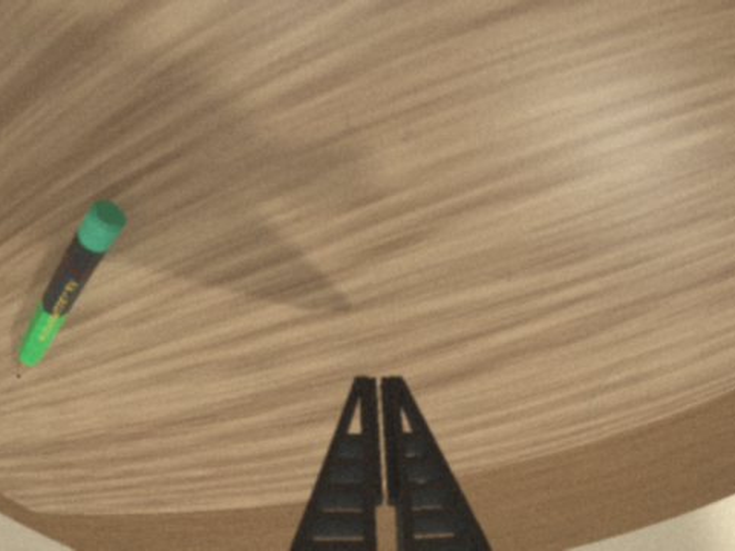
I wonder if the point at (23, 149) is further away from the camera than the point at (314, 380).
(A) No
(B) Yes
(A) No

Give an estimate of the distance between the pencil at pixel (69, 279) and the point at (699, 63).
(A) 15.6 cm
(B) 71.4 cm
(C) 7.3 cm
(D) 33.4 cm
(A) 15.6 cm

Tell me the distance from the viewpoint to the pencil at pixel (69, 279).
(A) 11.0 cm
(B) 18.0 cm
(A) 11.0 cm

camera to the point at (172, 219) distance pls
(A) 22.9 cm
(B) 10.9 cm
(B) 10.9 cm

